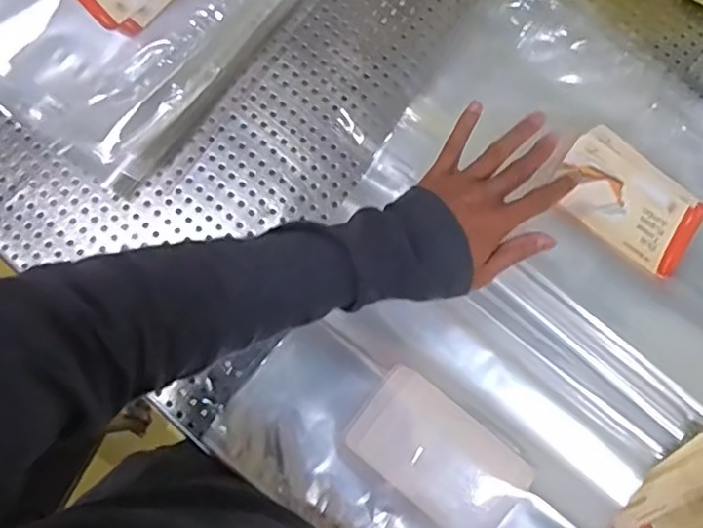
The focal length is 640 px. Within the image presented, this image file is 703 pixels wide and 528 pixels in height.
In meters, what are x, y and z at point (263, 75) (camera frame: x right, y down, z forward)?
(-0.084, -0.183, 0.614)

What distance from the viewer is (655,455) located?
54.6cm

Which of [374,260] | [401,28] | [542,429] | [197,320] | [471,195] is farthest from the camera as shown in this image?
[401,28]

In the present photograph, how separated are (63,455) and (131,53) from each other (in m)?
0.41

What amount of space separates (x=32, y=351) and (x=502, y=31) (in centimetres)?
48.8

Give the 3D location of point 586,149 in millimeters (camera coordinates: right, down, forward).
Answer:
(216, -105, 570)

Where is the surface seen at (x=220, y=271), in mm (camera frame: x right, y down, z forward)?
(-74, 4, 373)

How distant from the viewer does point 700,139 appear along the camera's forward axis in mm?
577

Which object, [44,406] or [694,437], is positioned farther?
[694,437]

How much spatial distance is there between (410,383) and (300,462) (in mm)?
112

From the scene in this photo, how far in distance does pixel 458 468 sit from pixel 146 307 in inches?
12.07

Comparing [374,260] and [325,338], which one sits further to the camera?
[325,338]

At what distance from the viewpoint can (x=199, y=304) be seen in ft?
1.20

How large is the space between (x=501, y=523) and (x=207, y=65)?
473mm

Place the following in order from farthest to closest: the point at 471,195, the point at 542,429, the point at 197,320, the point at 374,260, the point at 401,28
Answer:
the point at 401,28
the point at 542,429
the point at 471,195
the point at 374,260
the point at 197,320

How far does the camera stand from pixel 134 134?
582 mm

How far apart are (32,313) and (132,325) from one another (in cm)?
4.7

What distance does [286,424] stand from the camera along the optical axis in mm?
547

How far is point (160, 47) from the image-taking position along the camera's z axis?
0.59 meters

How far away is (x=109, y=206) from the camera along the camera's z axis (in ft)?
1.96

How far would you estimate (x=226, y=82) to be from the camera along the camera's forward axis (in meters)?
0.60

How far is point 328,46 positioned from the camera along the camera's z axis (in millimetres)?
621
